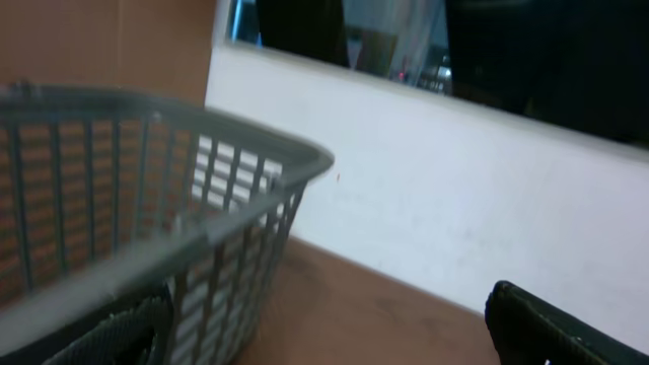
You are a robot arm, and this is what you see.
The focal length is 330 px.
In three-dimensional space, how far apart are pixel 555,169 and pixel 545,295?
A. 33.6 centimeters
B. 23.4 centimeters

B

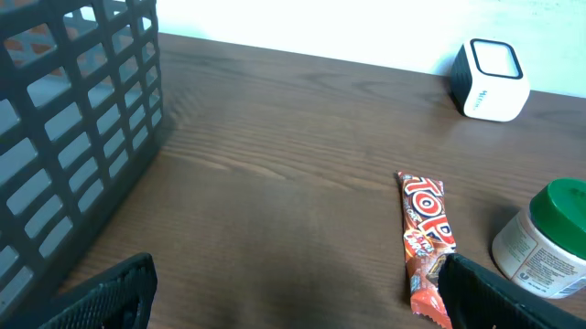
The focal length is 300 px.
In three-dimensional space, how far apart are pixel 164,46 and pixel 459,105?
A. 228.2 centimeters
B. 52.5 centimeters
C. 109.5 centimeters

B

